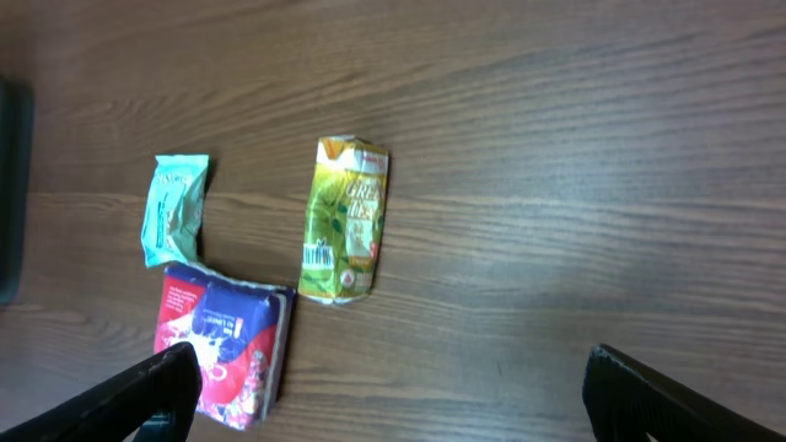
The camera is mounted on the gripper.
To close the gap between the teal packet @ (176, 197) and the green packet @ (345, 209) by moving only the teal packet @ (176, 197), which way should the arm slide it in the image, left or right?
A. right
B. left
-> A
Which horizontal direction in the image must a gripper holding the teal packet @ (176, 197) go to deliver it to the green packet @ (345, 209), right or left?
A. right
B. left
-> A
